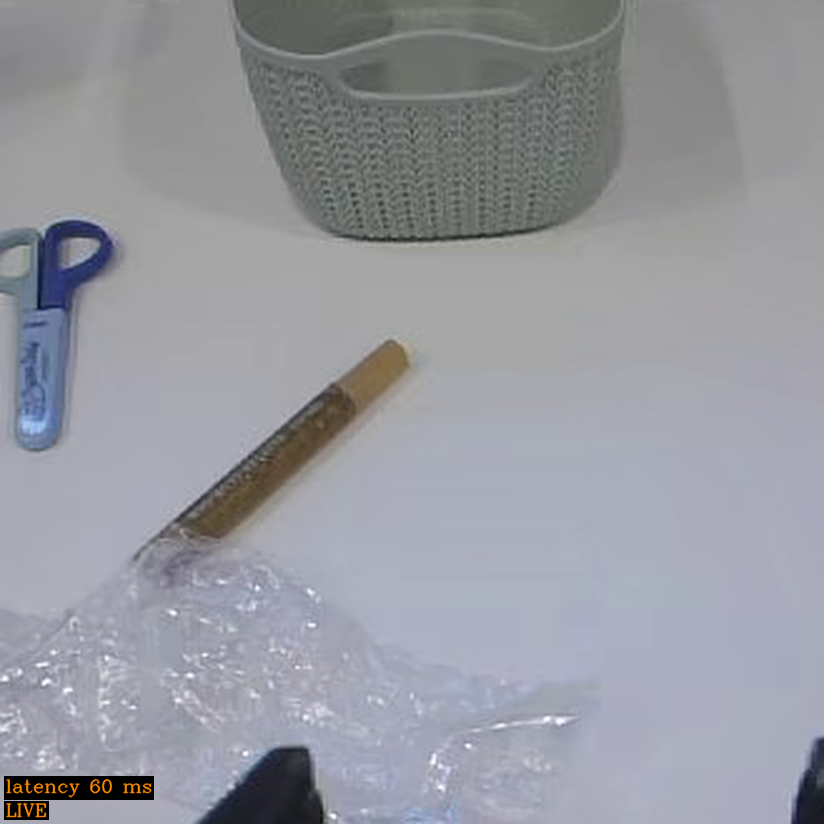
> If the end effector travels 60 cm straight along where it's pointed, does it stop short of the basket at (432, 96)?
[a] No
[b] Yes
a
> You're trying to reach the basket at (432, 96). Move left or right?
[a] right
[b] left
b
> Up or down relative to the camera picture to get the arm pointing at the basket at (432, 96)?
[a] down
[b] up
b
